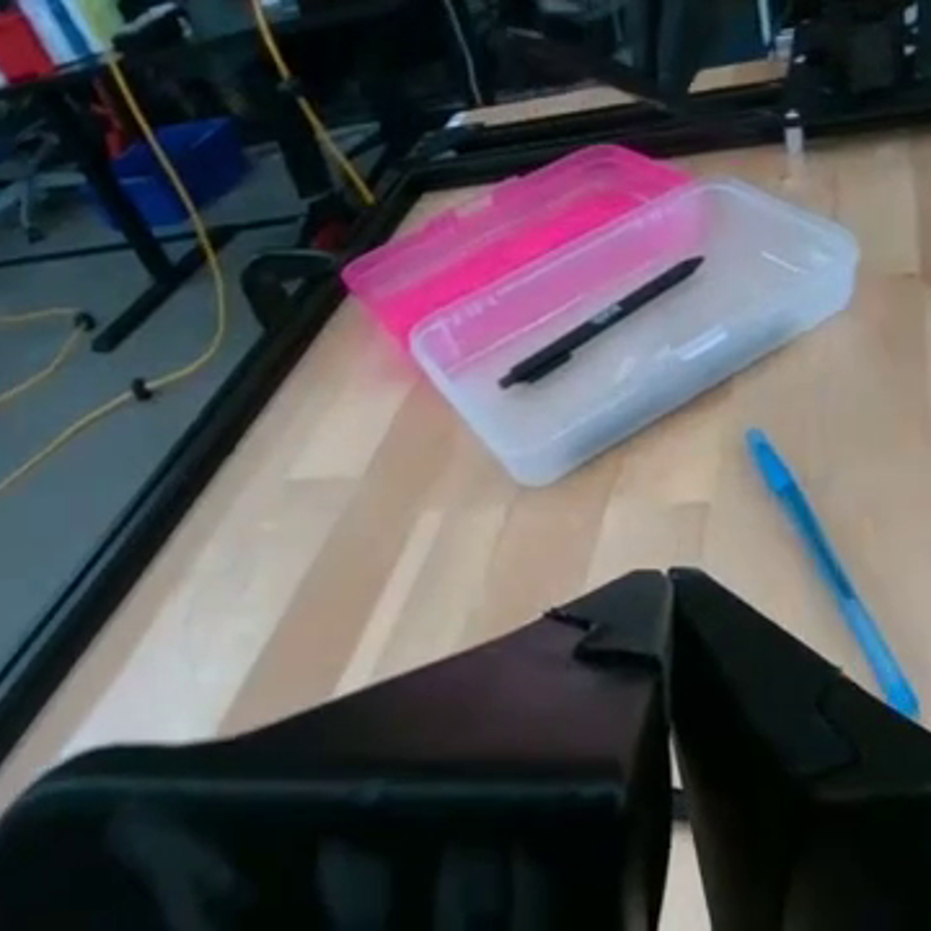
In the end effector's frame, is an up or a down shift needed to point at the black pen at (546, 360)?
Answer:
Down
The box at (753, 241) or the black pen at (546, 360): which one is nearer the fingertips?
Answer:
Nearer: the black pen
